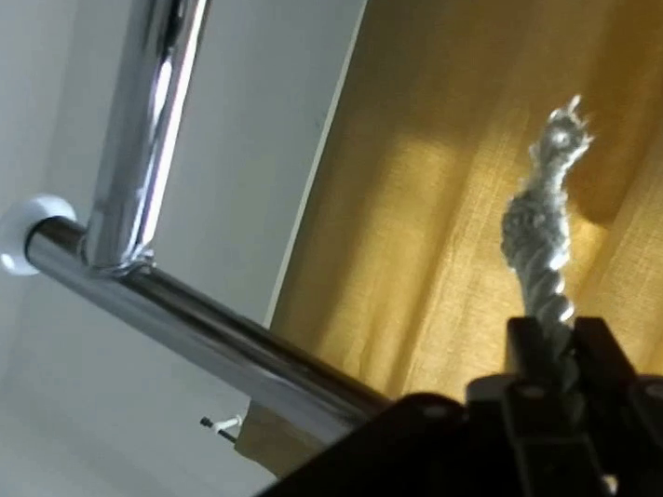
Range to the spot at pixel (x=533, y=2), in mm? 941 mm
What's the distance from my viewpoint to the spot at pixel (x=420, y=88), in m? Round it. 1.09 m
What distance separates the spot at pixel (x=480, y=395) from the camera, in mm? 130 mm
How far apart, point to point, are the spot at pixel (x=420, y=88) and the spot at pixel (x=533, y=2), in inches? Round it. 9 in
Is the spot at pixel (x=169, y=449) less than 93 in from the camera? yep
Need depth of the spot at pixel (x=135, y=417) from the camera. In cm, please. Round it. 169 cm
